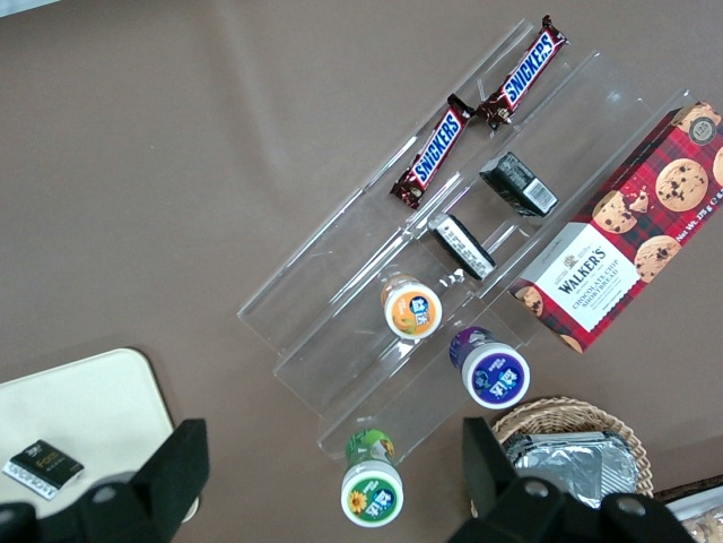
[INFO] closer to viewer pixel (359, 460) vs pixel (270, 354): pixel (359, 460)
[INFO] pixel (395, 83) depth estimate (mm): 562
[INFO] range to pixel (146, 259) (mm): 571
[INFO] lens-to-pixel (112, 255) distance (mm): 568
